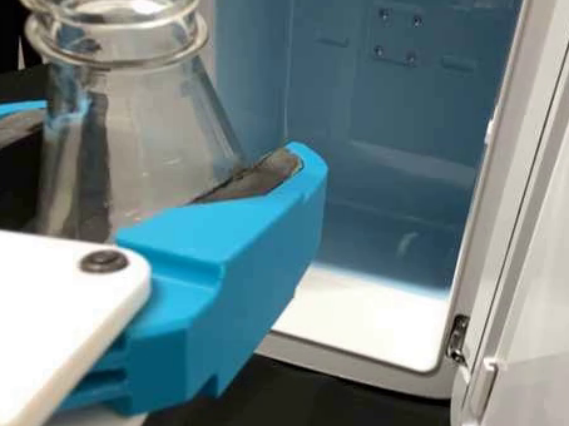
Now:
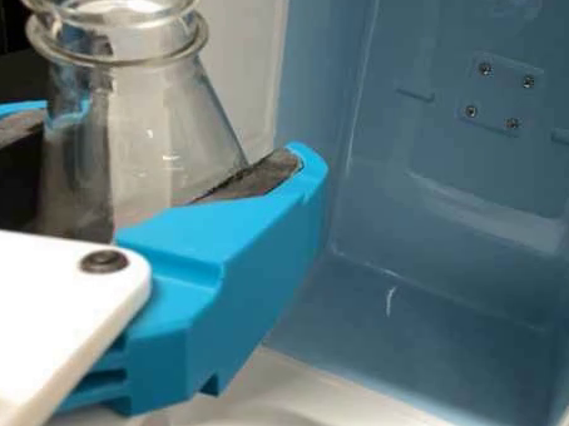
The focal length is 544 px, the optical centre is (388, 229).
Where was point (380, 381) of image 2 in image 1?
[322, 264]
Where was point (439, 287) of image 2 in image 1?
[373, 206]
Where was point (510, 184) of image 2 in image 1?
[416, 108]
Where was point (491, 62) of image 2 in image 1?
[388, 7]
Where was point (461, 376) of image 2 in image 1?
[389, 259]
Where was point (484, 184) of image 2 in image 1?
[396, 110]
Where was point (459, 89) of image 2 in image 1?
[366, 33]
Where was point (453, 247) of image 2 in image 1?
[379, 169]
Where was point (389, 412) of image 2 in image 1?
[329, 281]
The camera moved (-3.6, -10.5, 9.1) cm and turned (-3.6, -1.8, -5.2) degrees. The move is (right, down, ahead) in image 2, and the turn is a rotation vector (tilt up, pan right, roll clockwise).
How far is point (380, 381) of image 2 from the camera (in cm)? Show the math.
In image 1: (322, 264)
Lens distortion: small
Corrected for the turn = (322, 264) rotated by (3.6, 1.8, 5.2) degrees = (338, 224)
Disparity in y = 224 - 381 = -157 px
Pixels from centre = 224 - 229 = -5 px
Depth = (focal length × move down - pixels from centre × move ahead) / disparity = (544 × (-10.5) - (-5) × 9.1) / (-157) = (-5712 - (-45.5)) / (-157) = -5666.5 / (-157) = 36.1 cm
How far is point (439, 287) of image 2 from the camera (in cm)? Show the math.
In image 1: (373, 206)
Lens distortion: small
Corrected for the turn = (373, 206) rotated by (3.6, 1.8, 5.2) degrees = (394, 171)
Disparity in y = 171 - 287 = -116 px
Pixels from centre = 171 - 229 = -58 px
Depth = (focal length × move down - pixels from centre × move ahead) / disparity = (544 × (-10.5) - (-58) × 9.1) / (-116) = (-5712 - (-527.8)) / (-116) = -5184.2 / (-116) = 44.7 cm
